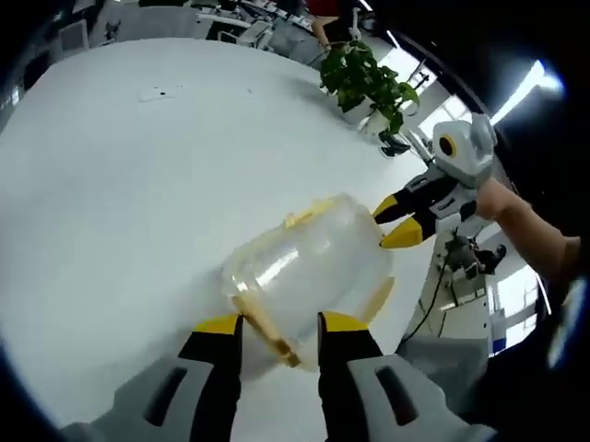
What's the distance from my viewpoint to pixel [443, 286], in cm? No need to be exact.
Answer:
approximately 212cm
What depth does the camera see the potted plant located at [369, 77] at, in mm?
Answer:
approximately 415mm
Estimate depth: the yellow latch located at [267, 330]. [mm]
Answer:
approximately 107mm
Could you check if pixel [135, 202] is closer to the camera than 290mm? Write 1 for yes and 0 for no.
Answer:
1
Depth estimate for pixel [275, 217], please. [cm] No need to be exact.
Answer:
approximately 24cm
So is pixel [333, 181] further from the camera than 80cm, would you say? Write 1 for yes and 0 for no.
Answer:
0
